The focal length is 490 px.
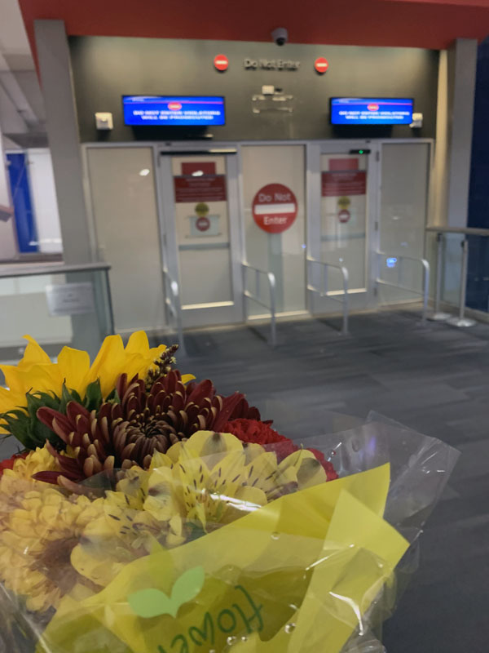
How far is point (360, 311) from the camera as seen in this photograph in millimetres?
6406

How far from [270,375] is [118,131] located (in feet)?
9.98

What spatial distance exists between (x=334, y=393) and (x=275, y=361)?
2.97 ft

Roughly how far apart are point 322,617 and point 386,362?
164 inches

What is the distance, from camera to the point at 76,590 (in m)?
0.51

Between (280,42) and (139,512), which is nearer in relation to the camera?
(139,512)

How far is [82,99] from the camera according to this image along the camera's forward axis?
5012mm

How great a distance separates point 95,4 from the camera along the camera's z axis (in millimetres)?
4172

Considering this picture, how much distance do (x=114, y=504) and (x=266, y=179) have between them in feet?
18.3

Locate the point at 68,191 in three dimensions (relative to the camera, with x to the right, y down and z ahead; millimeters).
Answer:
(-1774, -1356, 4945)

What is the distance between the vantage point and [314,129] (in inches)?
225

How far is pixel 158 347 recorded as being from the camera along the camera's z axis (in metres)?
0.87

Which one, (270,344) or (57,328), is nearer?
(57,328)

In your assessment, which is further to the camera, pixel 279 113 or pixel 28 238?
pixel 28 238

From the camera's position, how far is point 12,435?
0.72 metres

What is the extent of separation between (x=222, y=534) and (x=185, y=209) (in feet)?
17.5

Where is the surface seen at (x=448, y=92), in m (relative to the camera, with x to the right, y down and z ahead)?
(2.42, -2.77, 5.83)

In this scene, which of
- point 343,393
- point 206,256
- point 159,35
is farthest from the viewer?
point 206,256

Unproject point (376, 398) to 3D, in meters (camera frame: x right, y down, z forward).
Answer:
(1.00, 0.54, 3.70)

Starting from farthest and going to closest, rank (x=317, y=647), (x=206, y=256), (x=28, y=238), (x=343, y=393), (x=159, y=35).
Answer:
(x=28, y=238)
(x=206, y=256)
(x=159, y=35)
(x=343, y=393)
(x=317, y=647)

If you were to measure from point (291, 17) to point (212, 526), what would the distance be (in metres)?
5.16

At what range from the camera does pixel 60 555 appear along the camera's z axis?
53 centimetres

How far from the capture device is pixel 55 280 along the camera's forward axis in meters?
3.81
